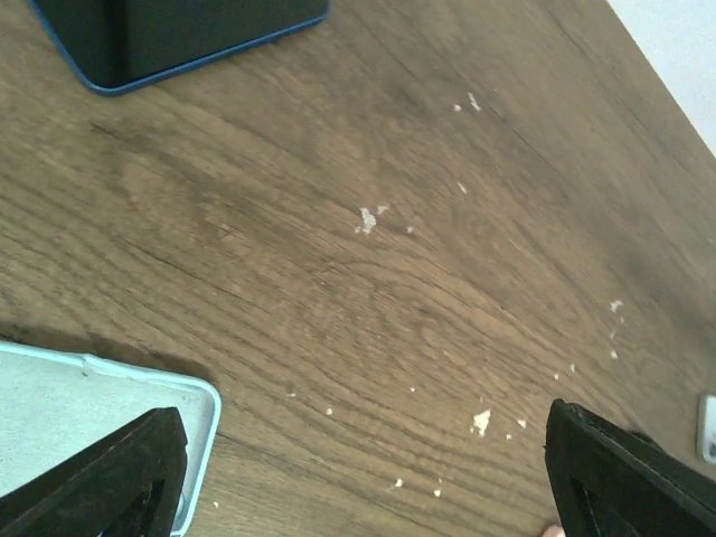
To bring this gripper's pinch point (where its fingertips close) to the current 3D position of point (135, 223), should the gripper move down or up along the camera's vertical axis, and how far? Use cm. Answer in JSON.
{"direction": "up", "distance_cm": 5.8}

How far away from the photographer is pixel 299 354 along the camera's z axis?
243 mm

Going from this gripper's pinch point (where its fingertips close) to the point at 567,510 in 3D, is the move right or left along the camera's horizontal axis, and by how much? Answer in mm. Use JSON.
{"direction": "right", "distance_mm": 40}

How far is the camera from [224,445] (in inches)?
8.61

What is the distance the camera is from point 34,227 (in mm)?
186

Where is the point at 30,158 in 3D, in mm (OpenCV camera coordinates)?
(-144, -49, 188)

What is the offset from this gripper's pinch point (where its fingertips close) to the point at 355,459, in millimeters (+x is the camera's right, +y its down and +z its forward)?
(-5, 75, 161)

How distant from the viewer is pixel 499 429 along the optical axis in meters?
0.318

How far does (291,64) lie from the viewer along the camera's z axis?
256 millimetres

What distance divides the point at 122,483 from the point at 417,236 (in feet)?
0.795

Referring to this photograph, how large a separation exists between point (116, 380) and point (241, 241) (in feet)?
0.289

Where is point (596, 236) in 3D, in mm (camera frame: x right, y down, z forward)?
(216, -33, 402)

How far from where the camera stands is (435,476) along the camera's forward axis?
28.5 centimetres

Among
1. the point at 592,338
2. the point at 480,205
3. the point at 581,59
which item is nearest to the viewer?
the point at 480,205

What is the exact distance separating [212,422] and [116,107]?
0.513ft

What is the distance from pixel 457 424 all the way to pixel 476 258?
11.7 cm

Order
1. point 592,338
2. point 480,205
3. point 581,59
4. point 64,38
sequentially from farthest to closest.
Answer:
1. point 581,59
2. point 592,338
3. point 480,205
4. point 64,38

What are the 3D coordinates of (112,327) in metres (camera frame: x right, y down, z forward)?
(-0.114, 0.025, 0.198)

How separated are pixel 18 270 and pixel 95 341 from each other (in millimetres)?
43

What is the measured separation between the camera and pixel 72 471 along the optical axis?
6.5 centimetres

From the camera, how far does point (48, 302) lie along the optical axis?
18.7cm

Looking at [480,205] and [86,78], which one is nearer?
[86,78]

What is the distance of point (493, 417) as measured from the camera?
1.035 feet

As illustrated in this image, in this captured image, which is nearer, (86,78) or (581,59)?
(86,78)

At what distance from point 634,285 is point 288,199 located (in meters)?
0.363

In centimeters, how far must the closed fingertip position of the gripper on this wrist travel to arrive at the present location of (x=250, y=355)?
14.7

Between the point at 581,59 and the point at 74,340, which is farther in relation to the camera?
the point at 581,59
